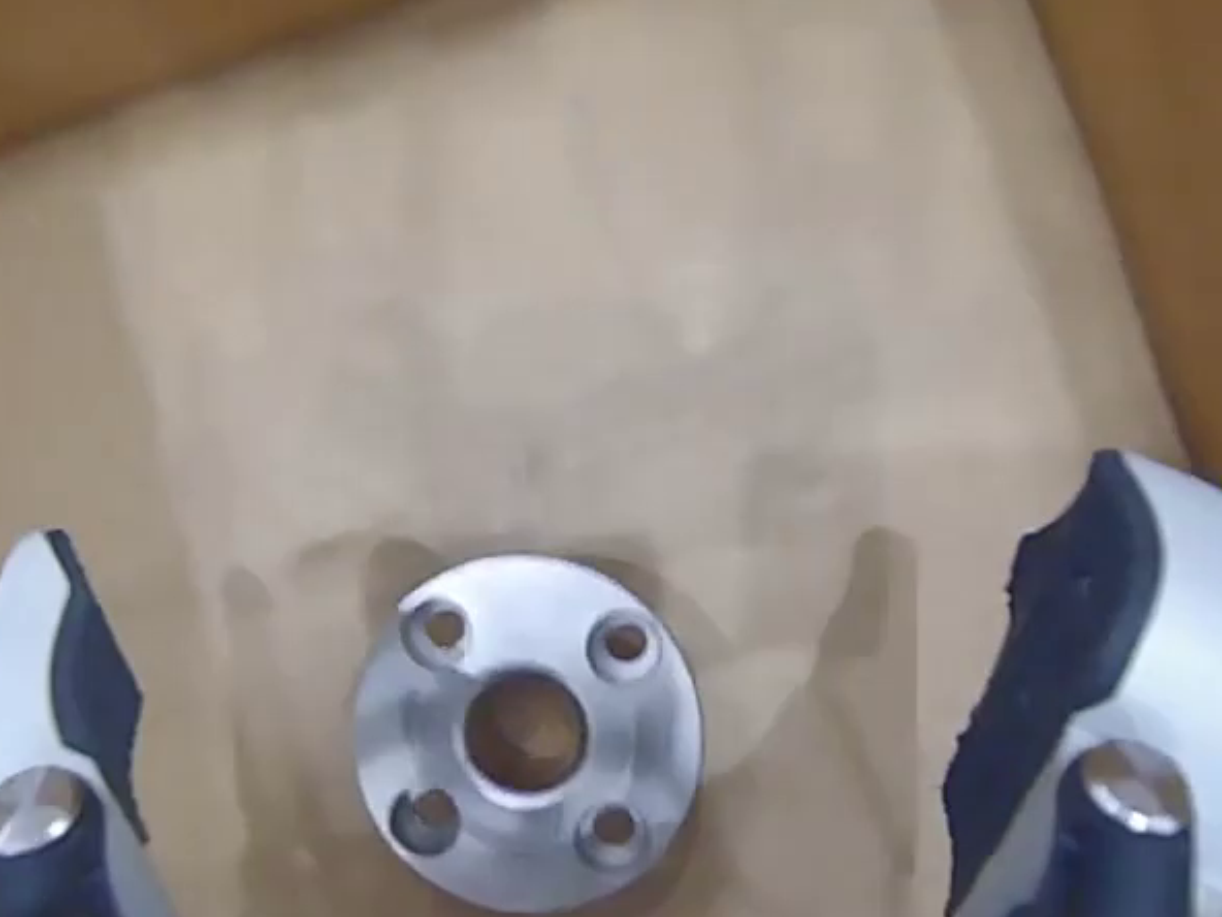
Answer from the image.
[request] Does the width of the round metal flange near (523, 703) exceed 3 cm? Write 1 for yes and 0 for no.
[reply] 1
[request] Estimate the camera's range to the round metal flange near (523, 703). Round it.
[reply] 17 cm
